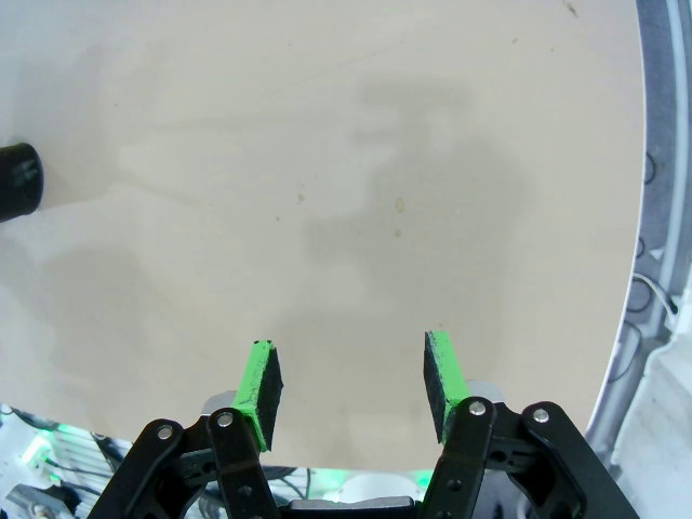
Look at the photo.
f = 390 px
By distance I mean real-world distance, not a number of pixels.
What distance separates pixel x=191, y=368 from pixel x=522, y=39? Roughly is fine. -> The Euclidean distance from pixel x=191, y=368 to pixel x=522, y=39 measures 43 cm.
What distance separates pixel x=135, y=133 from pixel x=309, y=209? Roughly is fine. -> The Euclidean distance from pixel x=135, y=133 to pixel x=309, y=209 measures 17 cm.
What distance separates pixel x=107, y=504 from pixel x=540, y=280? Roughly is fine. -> The Euclidean distance from pixel x=107, y=504 to pixel x=540, y=280 measures 34 cm.
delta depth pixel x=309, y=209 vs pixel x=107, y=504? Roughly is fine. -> The distance from the camera to pixel x=309, y=209 exceeds that to pixel x=107, y=504 by 24 cm.
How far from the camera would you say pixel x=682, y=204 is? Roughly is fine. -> Pixel x=682, y=204 has a depth from the camera of 101 cm.
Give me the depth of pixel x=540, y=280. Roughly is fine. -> In this image, the depth of pixel x=540, y=280 is roughly 31 cm.
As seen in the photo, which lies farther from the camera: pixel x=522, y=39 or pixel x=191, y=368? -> Between pixel x=522, y=39 and pixel x=191, y=368, the one lying at greater depth is pixel x=191, y=368.
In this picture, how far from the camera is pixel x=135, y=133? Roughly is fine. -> From where the picture was taken, pixel x=135, y=133 is about 30 cm away.
